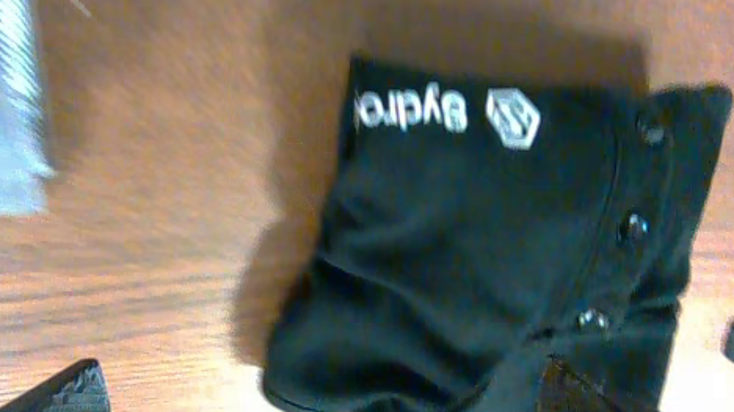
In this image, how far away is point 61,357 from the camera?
0.183m

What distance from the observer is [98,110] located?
0.560ft

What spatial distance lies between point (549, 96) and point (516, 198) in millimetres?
40

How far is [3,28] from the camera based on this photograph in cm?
11.2

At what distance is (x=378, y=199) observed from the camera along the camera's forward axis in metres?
0.191

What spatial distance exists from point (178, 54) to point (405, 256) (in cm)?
11.3

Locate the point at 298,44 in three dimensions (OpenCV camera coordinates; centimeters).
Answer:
(-2.7, -6.3, 19.8)

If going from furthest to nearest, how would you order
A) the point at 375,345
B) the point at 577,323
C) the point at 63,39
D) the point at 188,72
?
the point at 577,323 > the point at 375,345 > the point at 188,72 > the point at 63,39

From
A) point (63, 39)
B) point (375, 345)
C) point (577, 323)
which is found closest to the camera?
point (63, 39)

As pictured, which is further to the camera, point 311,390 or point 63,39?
point 311,390

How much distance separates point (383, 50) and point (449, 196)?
70mm

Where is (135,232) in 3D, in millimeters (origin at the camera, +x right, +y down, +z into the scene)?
(-87, 10, 186)

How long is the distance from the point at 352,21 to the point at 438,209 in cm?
8.4

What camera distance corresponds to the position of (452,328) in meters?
0.202

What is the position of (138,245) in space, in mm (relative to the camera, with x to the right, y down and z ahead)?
(-87, 15, 187)

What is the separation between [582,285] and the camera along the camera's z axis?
0.215 metres

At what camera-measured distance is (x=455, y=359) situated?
8.16 inches

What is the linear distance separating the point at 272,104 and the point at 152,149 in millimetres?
49

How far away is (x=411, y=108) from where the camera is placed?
0.186 meters

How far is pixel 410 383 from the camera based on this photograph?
0.684 feet

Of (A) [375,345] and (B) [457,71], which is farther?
(B) [457,71]

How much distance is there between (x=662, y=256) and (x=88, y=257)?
0.775 ft
